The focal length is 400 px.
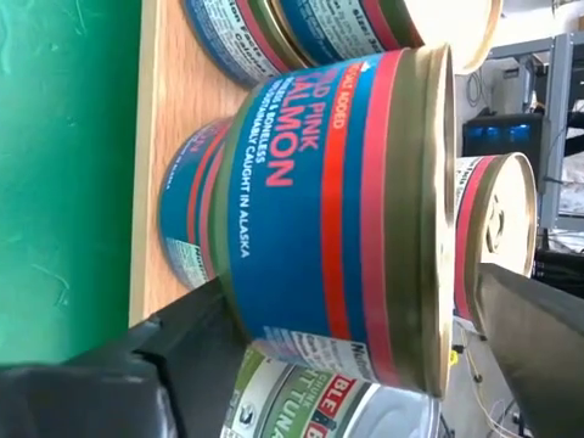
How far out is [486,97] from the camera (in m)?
2.638

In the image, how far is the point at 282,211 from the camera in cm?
7.9

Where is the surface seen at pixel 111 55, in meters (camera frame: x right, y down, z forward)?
(-0.075, -0.068, 0.170)

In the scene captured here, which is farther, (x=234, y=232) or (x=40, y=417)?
(x=234, y=232)

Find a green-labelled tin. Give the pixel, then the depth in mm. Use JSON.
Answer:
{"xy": [323, 408], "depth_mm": 129}

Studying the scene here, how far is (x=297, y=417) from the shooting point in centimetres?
13.1

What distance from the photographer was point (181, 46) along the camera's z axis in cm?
14.5

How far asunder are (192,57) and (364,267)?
11.3cm

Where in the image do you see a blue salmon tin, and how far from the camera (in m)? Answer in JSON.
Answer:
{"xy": [335, 219], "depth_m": 0.074}

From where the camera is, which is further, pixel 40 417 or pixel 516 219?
pixel 516 219

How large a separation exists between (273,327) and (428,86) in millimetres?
60

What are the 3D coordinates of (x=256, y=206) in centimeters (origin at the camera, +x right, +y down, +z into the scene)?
(-0.7, -0.3, 8.3)

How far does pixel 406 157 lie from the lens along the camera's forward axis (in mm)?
69

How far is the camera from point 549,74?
240.4 centimetres

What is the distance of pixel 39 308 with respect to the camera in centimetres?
16.0

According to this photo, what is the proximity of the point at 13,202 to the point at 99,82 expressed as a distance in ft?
0.188

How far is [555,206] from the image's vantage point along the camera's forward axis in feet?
7.853

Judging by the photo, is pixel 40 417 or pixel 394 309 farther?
pixel 394 309

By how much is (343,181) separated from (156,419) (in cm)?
5.0
